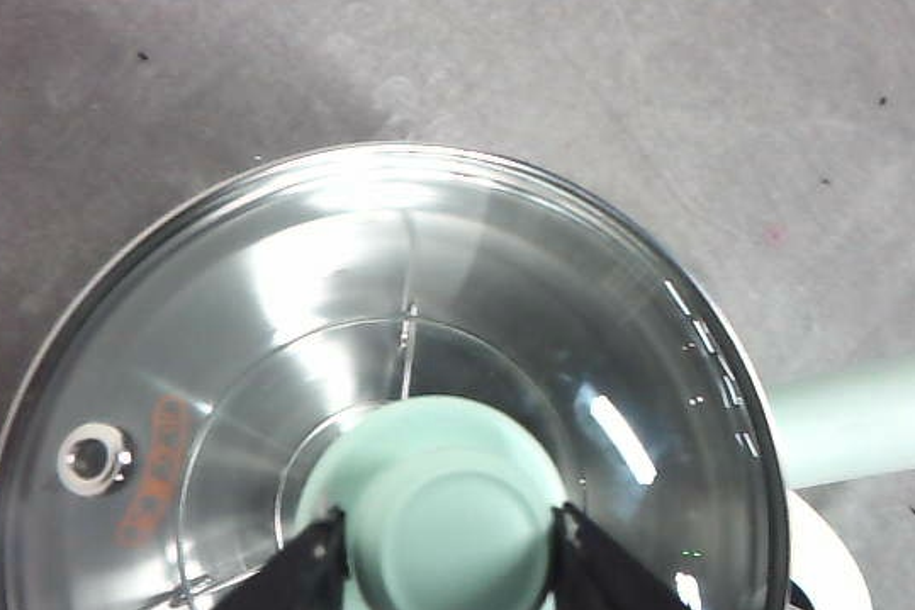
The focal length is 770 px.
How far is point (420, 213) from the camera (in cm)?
16.6
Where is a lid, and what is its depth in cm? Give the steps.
Pixel: (336, 284)
Endpoints: (1, 457), (754, 381)
Apparent span = √((754 − 1)² + (457 − 381)²) = 757 px
Real span ≈ 15.1 cm
Distance = focal length × real span ÷ apparent span = 770 × 15.1 ÷ 757 = 15.4 cm
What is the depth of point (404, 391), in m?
0.177
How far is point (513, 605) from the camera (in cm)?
10.6
